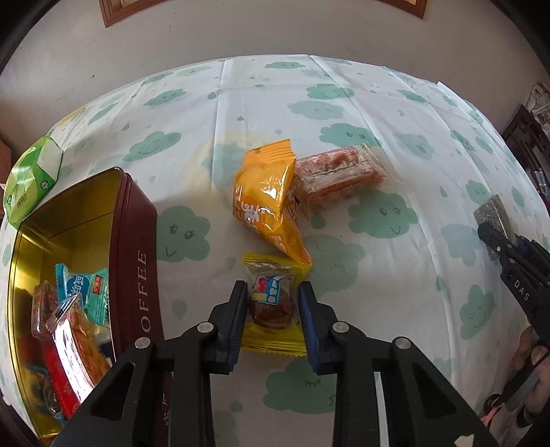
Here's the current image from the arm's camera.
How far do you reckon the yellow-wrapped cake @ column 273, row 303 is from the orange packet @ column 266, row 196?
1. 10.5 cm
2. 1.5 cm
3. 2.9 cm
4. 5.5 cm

4.

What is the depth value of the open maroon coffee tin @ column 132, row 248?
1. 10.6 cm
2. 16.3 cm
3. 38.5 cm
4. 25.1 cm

1.

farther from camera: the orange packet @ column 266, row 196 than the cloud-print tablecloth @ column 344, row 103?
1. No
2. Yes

1.

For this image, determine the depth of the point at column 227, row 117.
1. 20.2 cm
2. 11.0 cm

1.

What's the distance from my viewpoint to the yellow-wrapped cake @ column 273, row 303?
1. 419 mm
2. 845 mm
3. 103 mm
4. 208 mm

3.

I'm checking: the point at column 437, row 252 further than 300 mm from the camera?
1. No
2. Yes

1.

